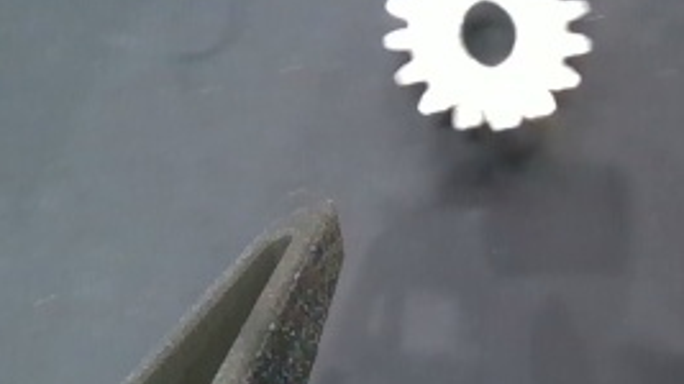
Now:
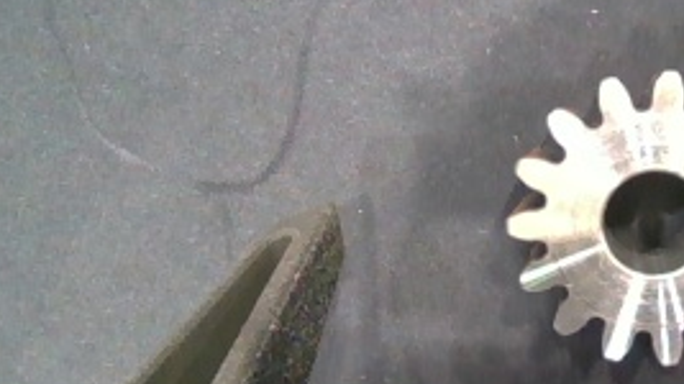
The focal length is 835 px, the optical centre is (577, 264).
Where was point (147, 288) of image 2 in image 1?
[129, 137]
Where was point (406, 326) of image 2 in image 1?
[324, 155]
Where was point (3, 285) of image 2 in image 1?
[18, 142]
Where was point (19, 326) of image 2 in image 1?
[30, 173]
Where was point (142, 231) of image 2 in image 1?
[126, 95]
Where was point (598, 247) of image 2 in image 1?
[448, 53]
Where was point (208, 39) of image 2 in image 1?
out of view
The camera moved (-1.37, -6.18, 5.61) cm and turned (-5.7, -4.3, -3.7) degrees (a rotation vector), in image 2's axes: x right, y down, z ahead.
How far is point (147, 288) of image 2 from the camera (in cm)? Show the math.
Same point in image 1: (129, 137)
Lens distortion: small
Without the rotation = (129, 137) rotated by (5.7, 4.3, 3.7) degrees = (210, 30)
Shift in y = 30 - 288 = -258 px
Pixels from centre = 30 - 264 = -234 px
Depth = (focal length * move down - pixels from centre * move ahead) / shift = (835 * (-6.18) - (-234) * 5.61) / (-258) = (-5160.3 - (-1312.74)) / (-258) = -3847.56 / (-258) = 14.9 cm
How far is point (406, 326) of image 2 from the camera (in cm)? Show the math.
Same point in image 1: (324, 155)
Lens distortion: small
Without the rotation = (324, 155) rotated by (5.7, 4.3, 3.7) degrees = (397, 58)
Shift in y = 58 - 326 = -268 px
Pixels from centre = 58 - 264 = -206 px
Depth = (focal length * move down - pixels from centre * move ahead) / shift = (835 * (-6.18) - (-206) * 5.61) / (-268) = (-5160.3 - (-1155.66)) / (-268) = -4004.64 / (-268) = 14.9 cm
